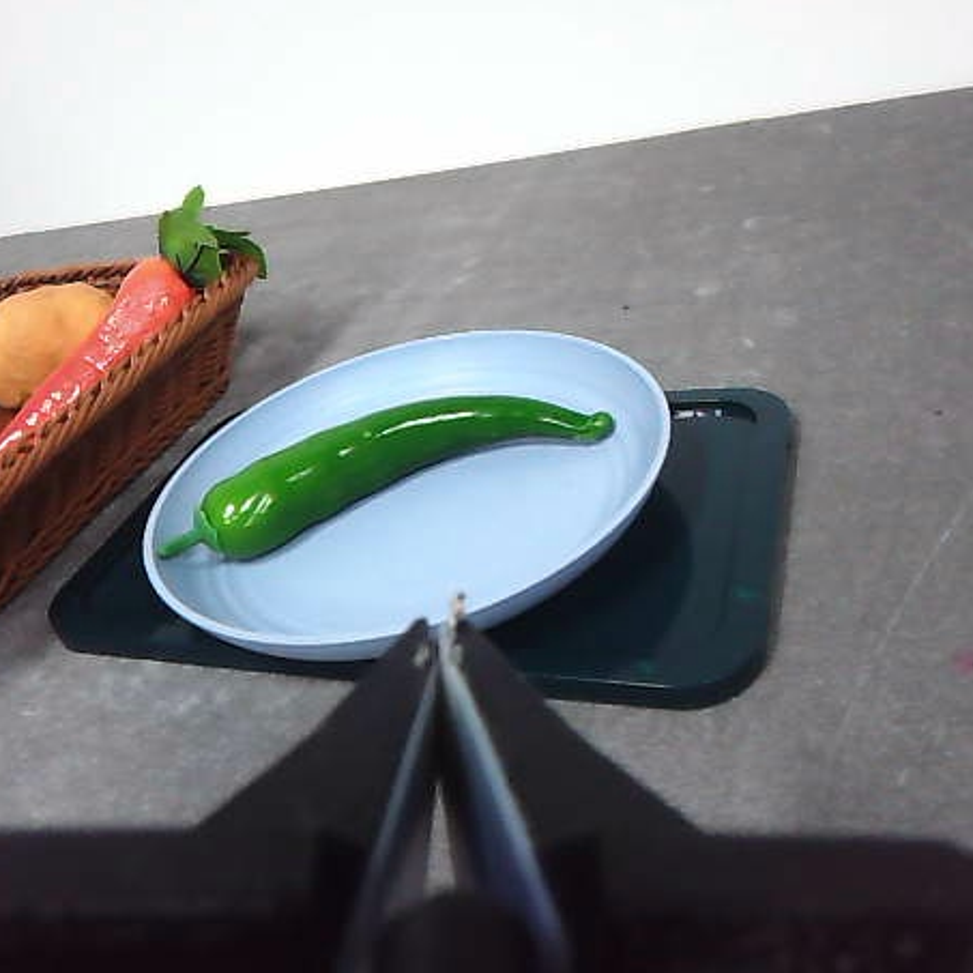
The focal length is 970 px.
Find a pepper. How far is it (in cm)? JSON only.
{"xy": [306, 482], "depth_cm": 36.6}
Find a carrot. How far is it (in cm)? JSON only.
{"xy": [153, 293], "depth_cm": 48.2}
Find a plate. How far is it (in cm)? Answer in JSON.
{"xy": [497, 525], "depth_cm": 35.1}
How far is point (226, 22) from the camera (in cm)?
75.6
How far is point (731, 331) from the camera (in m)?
0.445
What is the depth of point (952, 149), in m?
0.557
